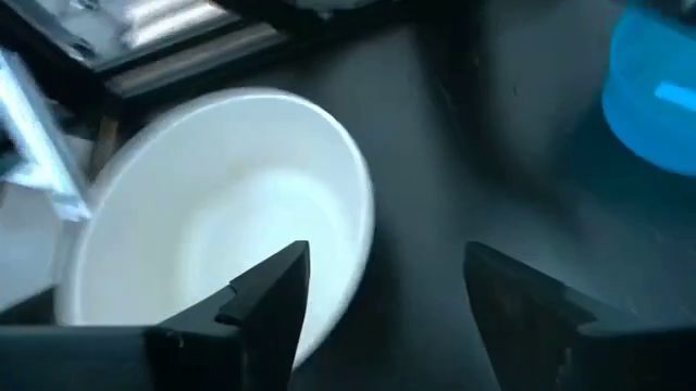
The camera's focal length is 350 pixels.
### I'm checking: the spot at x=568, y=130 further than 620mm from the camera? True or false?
false

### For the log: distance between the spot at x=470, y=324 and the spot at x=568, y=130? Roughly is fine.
160mm

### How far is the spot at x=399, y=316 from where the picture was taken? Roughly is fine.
231mm

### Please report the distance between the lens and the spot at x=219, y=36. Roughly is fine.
388mm

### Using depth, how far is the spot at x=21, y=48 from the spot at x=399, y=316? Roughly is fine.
380mm

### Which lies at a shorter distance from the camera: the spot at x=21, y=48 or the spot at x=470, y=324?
the spot at x=470, y=324

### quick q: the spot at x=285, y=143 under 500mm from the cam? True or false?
true

